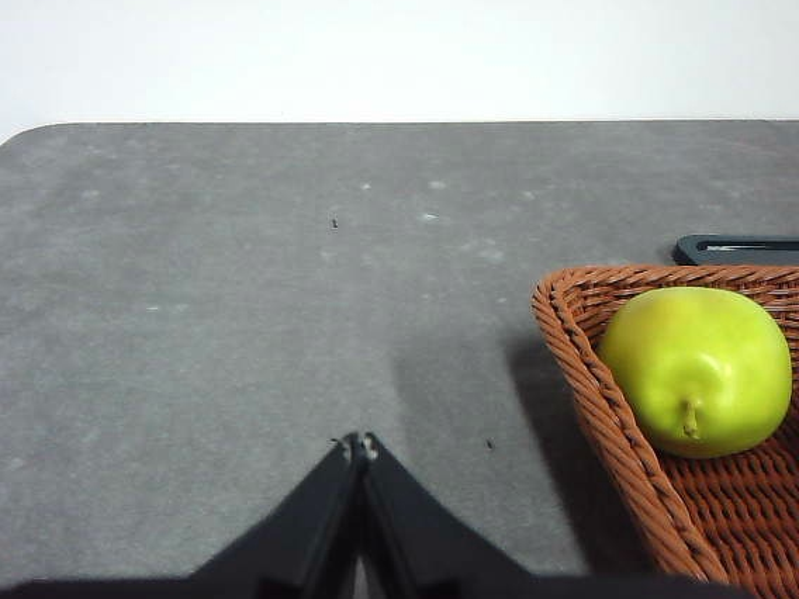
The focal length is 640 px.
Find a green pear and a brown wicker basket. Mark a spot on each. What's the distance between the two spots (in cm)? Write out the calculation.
Green pear: at (699, 367), depth ~ 23.3 cm
Brown wicker basket: at (602, 395), depth ~ 23.1 cm
Gap across the image ~ 3.7 cm
Depth gap = 23.3 - 23.1 = 0.2 cm
Total distance = sqrt(gap across the image**2 + depth gap**2) = sqrt(3.7**2 + 0.2**2) = 3.7 cm
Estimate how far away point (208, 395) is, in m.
0.328
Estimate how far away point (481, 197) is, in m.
0.550
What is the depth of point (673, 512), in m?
0.186
